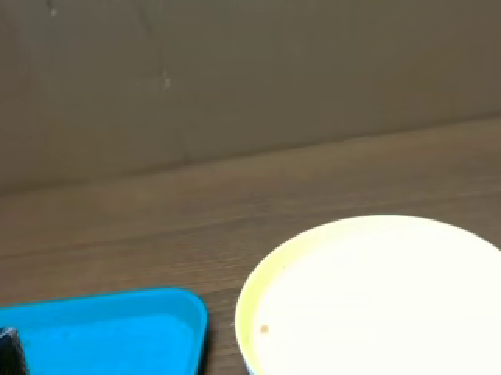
Taken left-right from the claw, the blue plate @ [111, 344] is located 11.5 cm left.
The estimated depth of the blue plate @ [111, 344] from the camera is 37.4 cm.
